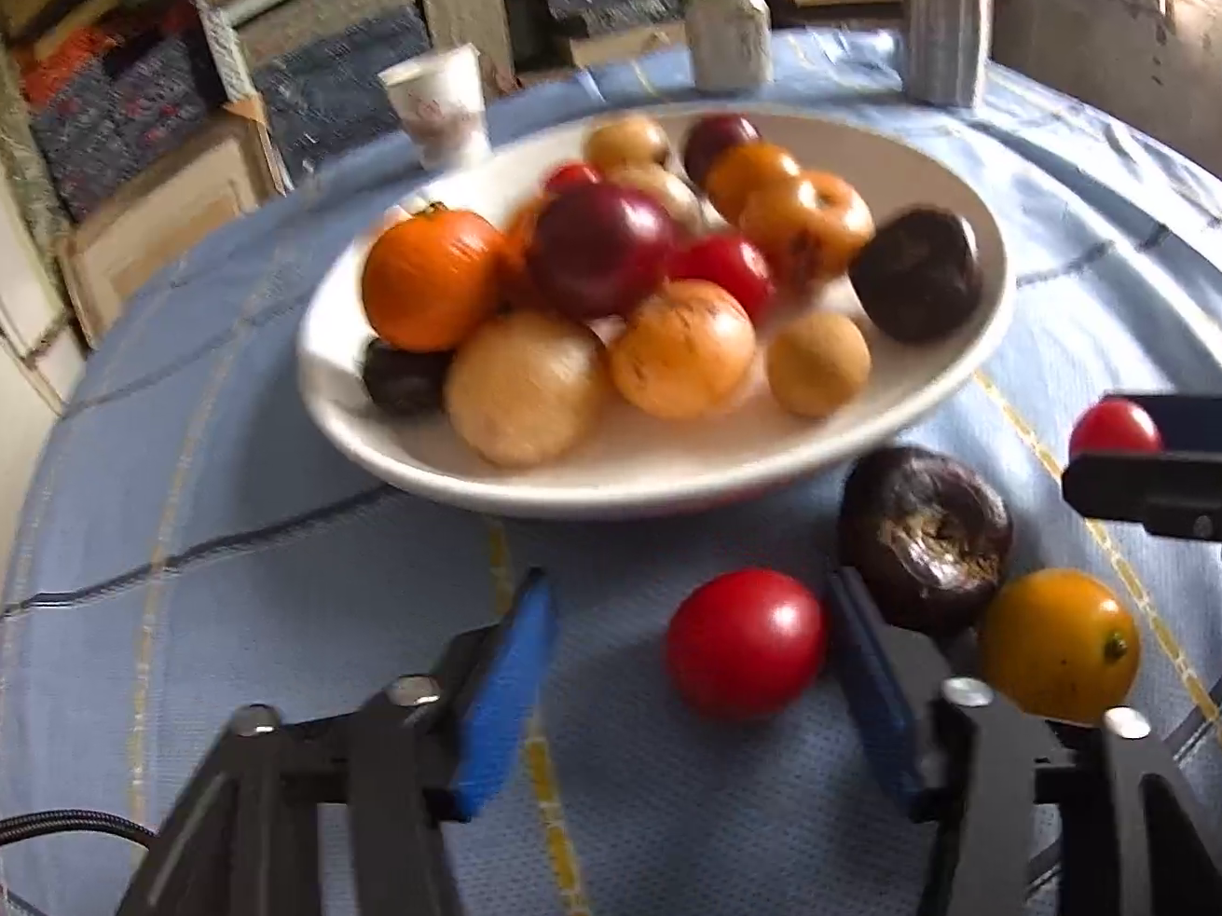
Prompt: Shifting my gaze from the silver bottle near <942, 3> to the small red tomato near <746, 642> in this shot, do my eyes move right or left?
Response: left

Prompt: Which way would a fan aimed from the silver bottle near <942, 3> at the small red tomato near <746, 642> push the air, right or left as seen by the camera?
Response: left

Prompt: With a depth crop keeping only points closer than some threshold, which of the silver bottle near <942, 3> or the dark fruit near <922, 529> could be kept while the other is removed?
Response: the dark fruit

